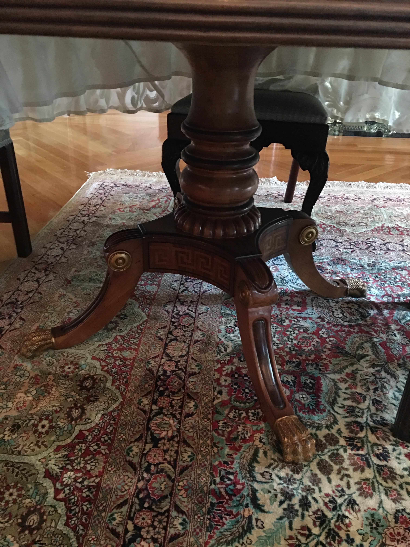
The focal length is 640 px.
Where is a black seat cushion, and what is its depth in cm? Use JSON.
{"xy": [276, 106], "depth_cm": 178.1}
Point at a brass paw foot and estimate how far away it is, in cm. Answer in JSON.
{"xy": [294, 440], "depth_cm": 128.5}
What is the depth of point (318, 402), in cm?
143.0
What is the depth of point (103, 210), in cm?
238.3
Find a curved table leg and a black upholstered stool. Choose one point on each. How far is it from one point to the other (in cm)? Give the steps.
Curved table leg: at (263, 358), depth: about 136.8 cm
Black upholstered stool: at (276, 127), depth: about 179.1 cm
Offset in the image plane: about 59.7 cm
Depth offset = 179.1 - 136.8 = 42.3 cm
Distance = sqrt(offset in the image plane^2 + depth offset^2) = sqrt(59.7^2 + 42.3^2) = 73.2 cm
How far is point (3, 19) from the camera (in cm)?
96.3
